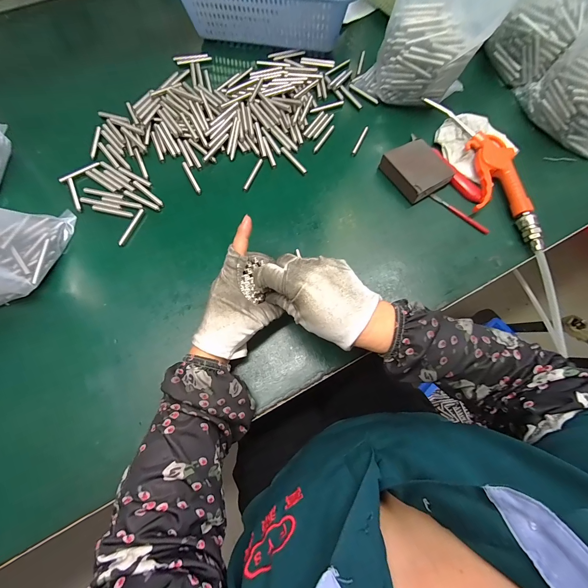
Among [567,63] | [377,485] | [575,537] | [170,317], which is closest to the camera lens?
[575,537]

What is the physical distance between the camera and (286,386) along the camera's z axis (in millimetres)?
337

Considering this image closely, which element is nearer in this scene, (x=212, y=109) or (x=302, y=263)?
(x=302, y=263)

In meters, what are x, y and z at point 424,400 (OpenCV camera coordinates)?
(0.221, 0.180, 0.495)

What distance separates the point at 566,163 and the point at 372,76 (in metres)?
0.342

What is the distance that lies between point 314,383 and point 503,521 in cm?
20.7

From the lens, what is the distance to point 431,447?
23.4 centimetres

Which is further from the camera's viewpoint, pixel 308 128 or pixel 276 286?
pixel 308 128

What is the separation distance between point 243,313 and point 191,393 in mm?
89

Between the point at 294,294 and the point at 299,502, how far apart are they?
0.171 m

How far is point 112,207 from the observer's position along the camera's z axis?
40.7 centimetres

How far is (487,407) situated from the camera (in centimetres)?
28.0

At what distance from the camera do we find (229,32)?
0.516 meters

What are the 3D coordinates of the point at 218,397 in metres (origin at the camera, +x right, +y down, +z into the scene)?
(-0.073, 0.099, 0.281)

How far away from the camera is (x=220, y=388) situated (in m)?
0.284

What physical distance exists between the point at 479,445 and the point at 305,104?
1.676ft

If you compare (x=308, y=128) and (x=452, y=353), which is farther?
(x=308, y=128)

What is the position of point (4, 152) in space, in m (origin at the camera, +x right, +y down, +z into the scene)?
(-0.422, -0.207, 0.425)

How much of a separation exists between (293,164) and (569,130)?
420mm

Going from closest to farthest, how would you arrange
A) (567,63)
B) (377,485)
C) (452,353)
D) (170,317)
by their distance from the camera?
(377,485) → (452,353) → (170,317) → (567,63)

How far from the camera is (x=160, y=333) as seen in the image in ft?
1.170

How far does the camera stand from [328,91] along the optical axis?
1.622 ft

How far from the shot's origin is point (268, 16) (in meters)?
0.479
